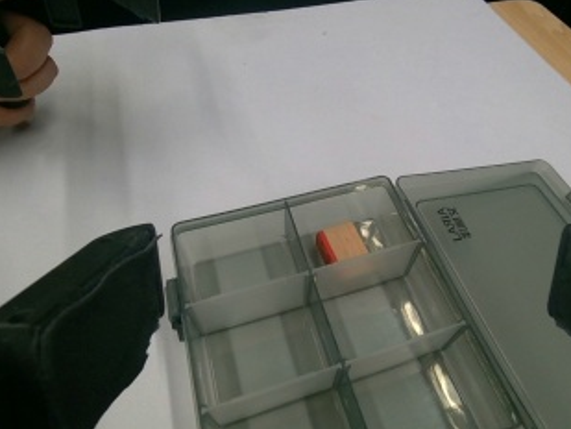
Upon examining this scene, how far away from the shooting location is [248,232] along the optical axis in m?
0.244

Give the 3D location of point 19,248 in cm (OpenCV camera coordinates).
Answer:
(-16.7, 2.1, 26.8)

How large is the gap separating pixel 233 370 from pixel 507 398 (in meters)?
0.134

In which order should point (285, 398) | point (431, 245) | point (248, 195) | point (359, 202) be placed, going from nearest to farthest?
point (285, 398), point (431, 245), point (359, 202), point (248, 195)

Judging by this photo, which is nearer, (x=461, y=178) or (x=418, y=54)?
(x=461, y=178)

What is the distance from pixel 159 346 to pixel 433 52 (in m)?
0.357

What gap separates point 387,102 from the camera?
13.59 inches

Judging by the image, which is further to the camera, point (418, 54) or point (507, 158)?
point (418, 54)

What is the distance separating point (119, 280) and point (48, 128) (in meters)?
0.313

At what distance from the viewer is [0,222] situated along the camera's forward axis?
28.0cm

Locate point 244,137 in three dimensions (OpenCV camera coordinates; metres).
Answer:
(-0.031, -0.061, 0.323)

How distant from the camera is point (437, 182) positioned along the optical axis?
260 mm

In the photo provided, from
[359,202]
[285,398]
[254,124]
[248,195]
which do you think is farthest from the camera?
[254,124]

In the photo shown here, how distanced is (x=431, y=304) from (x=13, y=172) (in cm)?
30.2

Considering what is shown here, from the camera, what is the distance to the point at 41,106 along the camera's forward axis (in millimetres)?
347

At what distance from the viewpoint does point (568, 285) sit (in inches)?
3.02

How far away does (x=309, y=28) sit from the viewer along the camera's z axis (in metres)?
0.411

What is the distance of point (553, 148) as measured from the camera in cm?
31.0

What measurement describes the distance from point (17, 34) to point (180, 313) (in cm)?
21.3

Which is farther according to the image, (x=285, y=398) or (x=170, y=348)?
(x=170, y=348)

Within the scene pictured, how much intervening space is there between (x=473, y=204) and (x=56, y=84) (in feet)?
1.171

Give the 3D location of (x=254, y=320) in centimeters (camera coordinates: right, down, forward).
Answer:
(-1.7, 6.1, 23.3)

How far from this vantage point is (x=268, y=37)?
403mm
